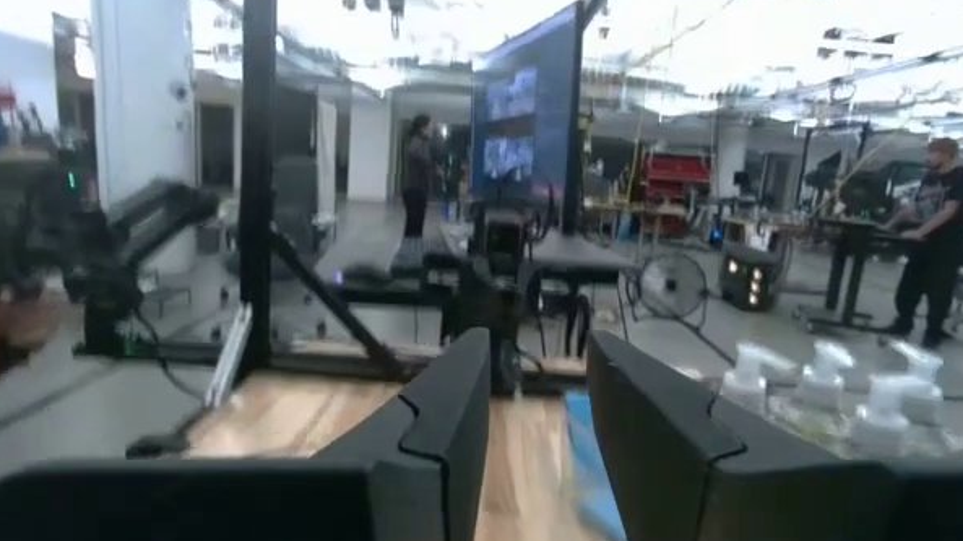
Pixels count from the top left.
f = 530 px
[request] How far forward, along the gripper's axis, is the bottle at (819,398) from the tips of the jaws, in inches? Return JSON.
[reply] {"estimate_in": 8.9}
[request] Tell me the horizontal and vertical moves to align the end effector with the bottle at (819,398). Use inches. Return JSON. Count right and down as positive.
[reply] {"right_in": 9.0, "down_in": 6.8}
